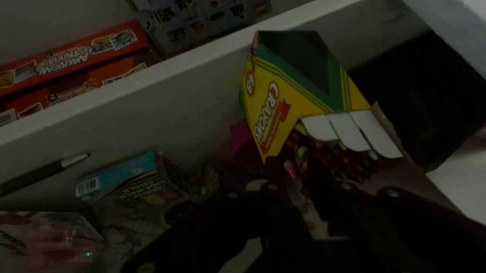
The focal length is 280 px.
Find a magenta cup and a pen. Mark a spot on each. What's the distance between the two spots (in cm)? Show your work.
Magenta cup: at (241, 146), depth: about 27.6 cm
Pen: at (41, 174), depth: about 25.4 cm
Gap in the image plane: about 18.3 cm
Depth gap = 27.6 - 25.4 = 2.2 cm
Total distance = sqrt(gap in the image plane^2 + depth gap^2) = sqrt(18.3^2 + 2.2^2) = 18.4 cm
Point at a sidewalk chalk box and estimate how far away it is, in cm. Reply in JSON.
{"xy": [129, 186], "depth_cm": 27.7}
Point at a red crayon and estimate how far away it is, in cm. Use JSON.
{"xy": [291, 172], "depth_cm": 20.5}
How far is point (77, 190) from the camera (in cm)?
27.1
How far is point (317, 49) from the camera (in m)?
0.208
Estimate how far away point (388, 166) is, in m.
0.179
